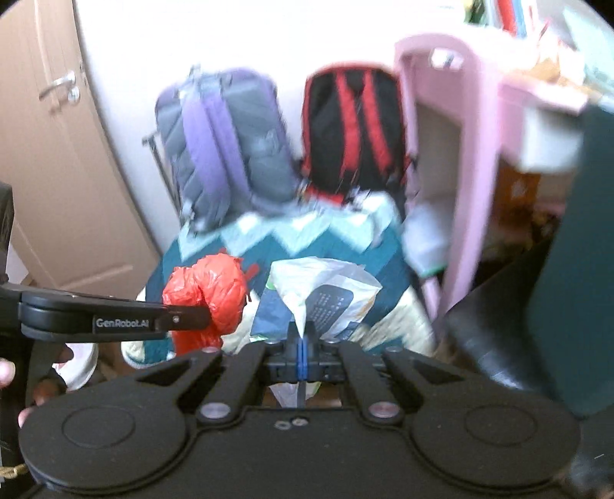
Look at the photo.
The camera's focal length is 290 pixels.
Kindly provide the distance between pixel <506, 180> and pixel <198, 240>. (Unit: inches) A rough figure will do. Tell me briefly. The distance separating pixel <506, 180> and pixel <198, 240> is roughly 36 in.
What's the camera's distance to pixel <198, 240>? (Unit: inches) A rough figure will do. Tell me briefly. The estimated depth of pixel <198, 240> from the camera is 29 in.
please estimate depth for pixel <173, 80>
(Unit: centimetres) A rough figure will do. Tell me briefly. The range from the camera to pixel <173, 80> is 68 cm.
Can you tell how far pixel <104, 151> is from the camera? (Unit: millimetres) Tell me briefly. From the lens, pixel <104, 151> is about 739 mm away.
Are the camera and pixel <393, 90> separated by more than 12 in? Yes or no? Yes.
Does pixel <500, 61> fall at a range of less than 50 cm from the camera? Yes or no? Yes.
